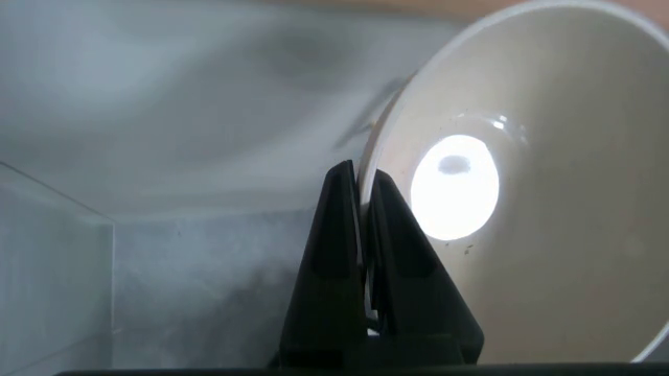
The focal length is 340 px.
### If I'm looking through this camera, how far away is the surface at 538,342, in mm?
149 millimetres

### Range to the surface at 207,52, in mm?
179 millimetres

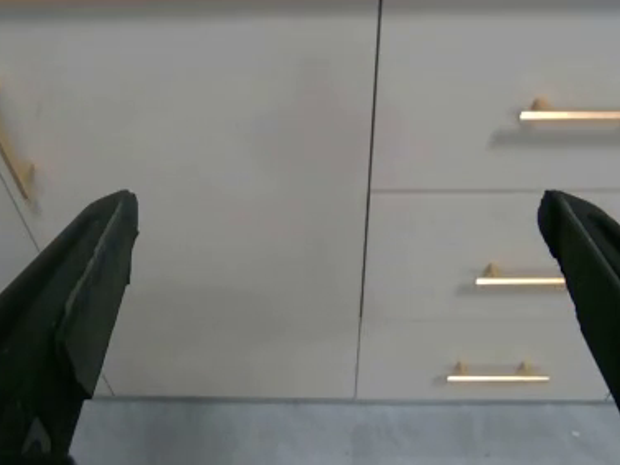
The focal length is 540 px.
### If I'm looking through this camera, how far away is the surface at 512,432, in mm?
910 millimetres

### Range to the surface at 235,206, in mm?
621 millimetres

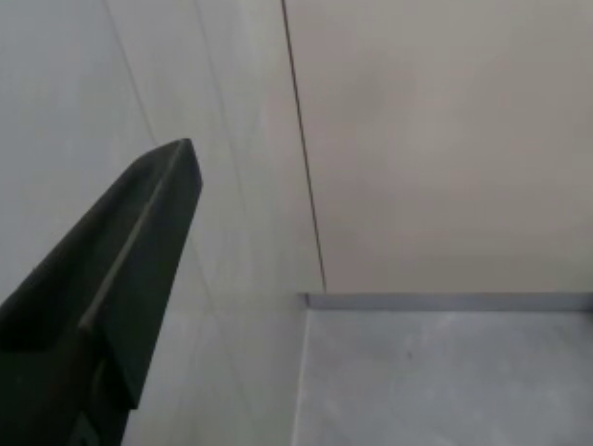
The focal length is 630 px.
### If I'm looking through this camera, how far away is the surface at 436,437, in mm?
743 millimetres

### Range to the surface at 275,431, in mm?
654 millimetres

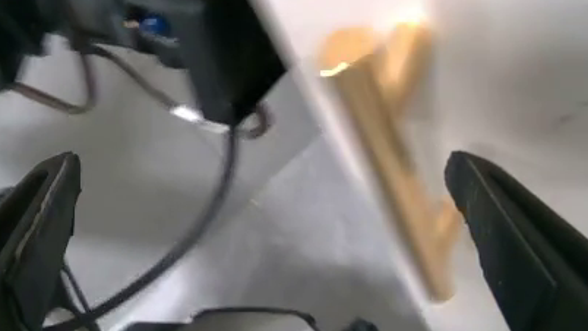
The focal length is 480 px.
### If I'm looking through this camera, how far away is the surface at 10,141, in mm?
606 millimetres

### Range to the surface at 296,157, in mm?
951 millimetres

